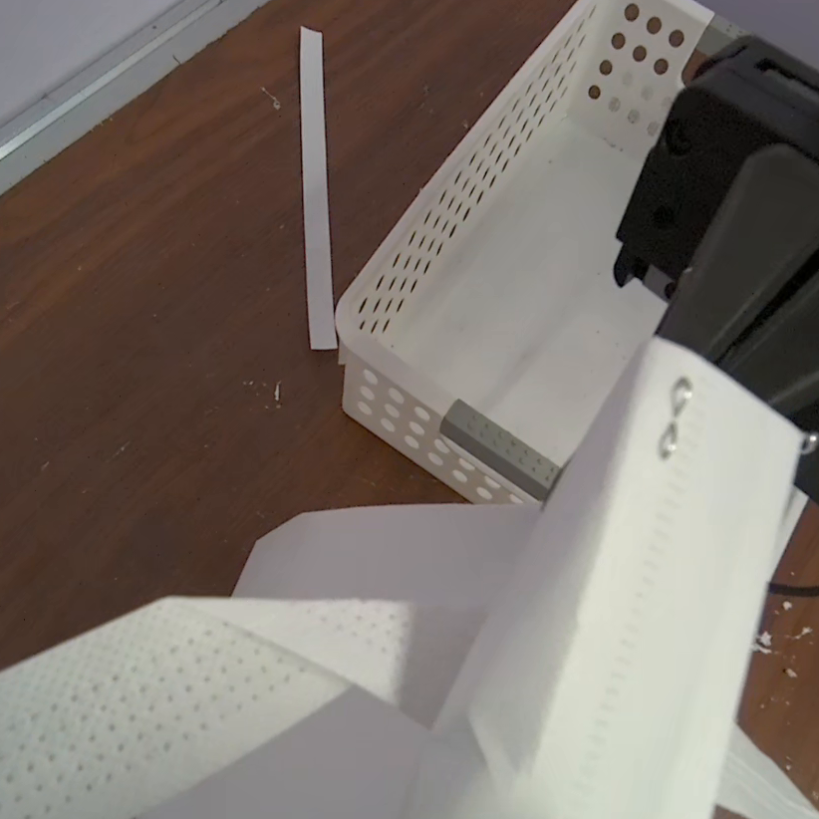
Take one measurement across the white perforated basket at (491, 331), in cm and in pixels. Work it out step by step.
Actual size ≈ 29.8 cm
Edges: (405, 453), (701, 8)
Size in pixels = √((701 − 405)² + (453 − 8)²) = 534 px
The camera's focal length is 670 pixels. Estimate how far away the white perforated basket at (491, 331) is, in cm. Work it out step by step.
Depth = focal length × actual size / size in pixels = 670 × 29.8 / 534 = 37.4 cm
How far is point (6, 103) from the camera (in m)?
0.379
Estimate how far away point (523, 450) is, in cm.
29.7
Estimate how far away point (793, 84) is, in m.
0.145
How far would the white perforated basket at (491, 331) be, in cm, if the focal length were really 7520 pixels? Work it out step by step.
Depth = focal length × actual size / size in pixels = 7520 × 29.8 / 534 = 419.7 cm
